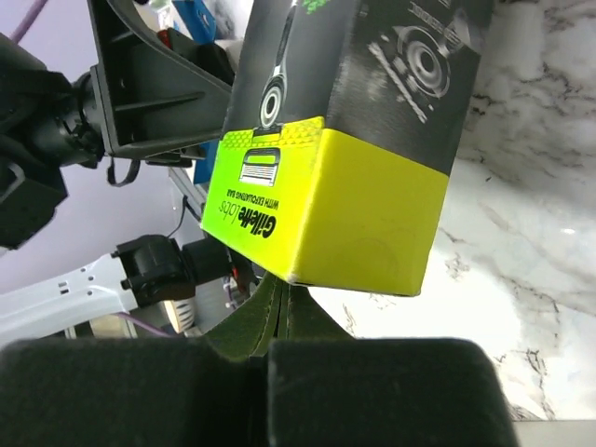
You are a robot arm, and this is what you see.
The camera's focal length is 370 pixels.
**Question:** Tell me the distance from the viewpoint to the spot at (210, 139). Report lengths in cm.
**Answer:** Close to 19.8 centimetres.

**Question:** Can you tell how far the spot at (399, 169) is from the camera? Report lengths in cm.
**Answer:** About 10.6 centimetres from the camera.

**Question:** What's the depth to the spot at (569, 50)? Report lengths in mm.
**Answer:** The camera is 142 millimetres from the spot at (569, 50).

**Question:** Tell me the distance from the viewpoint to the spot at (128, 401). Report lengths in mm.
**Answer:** I'd estimate 31 millimetres.

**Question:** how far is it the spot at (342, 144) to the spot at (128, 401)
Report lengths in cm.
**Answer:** I get 8.1 centimetres.

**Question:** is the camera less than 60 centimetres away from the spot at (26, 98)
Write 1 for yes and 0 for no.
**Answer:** 1

